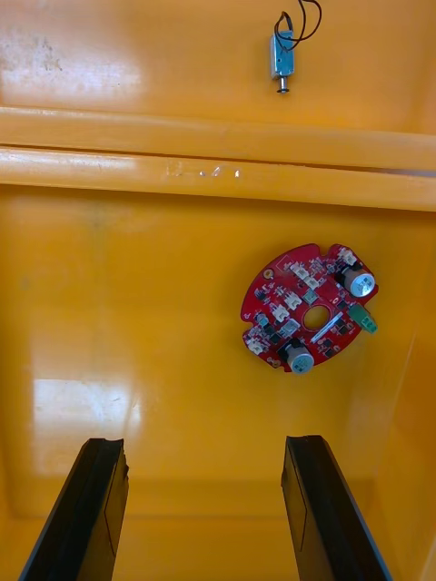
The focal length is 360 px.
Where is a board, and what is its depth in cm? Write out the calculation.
Location: (308, 307)
Edges: (243, 342), (369, 270)
Size in the image = sqrt((369 - 243)^2 + (342 - 270)^2) = 145 px
Physical size ≈ 9.0 cm
Depth = focal length * physical size / size in the image = 360 * 9.0 / 145 = 22.3 cm
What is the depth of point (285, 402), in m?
0.269
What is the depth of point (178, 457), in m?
0.280
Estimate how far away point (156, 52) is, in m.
0.191
